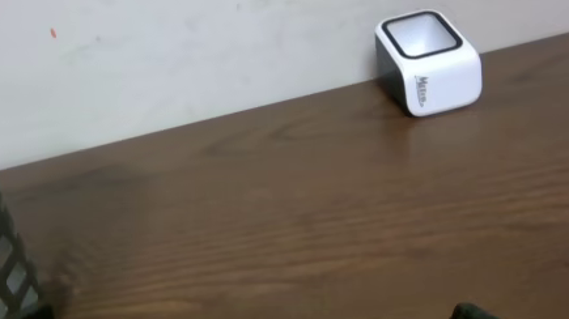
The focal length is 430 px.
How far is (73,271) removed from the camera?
37.2 cm

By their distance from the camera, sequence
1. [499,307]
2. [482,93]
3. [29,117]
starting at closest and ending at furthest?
1. [499,307]
2. [482,93]
3. [29,117]

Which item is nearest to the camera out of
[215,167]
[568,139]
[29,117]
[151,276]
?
[151,276]

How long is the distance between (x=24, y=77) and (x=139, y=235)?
31.6 centimetres

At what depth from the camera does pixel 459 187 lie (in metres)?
0.384

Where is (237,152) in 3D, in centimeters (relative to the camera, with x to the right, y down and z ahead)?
(-5.8, -0.8, 51.0)

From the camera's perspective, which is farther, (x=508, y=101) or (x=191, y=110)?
(x=191, y=110)

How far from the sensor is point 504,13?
0.607 m

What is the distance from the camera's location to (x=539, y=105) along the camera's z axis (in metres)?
0.480

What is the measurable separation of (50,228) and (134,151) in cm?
16.3

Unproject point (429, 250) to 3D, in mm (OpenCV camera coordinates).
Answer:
(109, 69, 328)

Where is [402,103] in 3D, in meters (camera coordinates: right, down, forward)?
(0.139, -0.066, 0.521)

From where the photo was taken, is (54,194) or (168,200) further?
(54,194)

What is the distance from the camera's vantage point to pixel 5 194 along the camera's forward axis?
530 millimetres

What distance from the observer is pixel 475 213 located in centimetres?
35.3

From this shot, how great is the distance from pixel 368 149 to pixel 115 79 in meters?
0.350

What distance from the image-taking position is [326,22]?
57.6 centimetres

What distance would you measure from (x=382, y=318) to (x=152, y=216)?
251 millimetres

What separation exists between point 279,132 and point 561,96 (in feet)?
1.032

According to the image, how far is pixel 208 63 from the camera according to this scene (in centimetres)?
57.7

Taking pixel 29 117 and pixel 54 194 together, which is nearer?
pixel 54 194

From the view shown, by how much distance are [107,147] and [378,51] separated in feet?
1.293

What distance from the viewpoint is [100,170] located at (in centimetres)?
53.6
